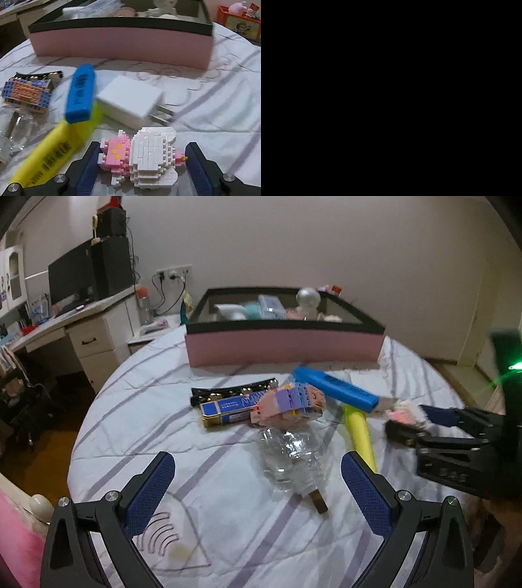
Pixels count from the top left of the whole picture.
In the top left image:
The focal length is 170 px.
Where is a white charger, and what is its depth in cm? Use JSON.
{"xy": [130, 101], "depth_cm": 13.7}
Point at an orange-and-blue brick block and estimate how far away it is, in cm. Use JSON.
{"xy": [27, 93], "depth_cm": 12.1}
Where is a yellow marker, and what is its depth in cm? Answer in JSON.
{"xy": [56, 150], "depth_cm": 11.0}
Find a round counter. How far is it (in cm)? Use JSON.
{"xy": [242, 112], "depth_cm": 14.4}
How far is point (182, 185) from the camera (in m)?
0.10
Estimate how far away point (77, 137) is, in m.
0.12
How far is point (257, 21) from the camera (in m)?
0.85
